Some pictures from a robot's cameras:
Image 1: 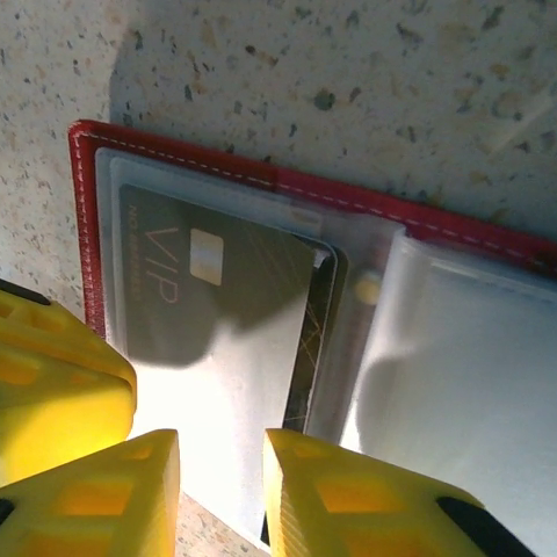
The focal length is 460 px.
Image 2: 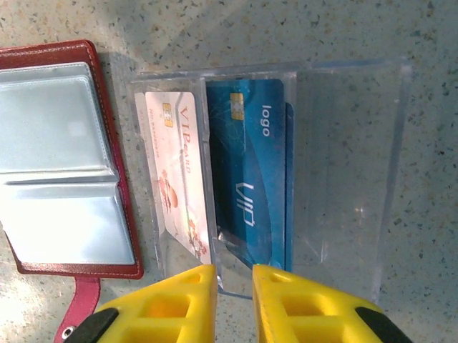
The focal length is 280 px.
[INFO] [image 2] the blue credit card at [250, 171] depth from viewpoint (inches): 5
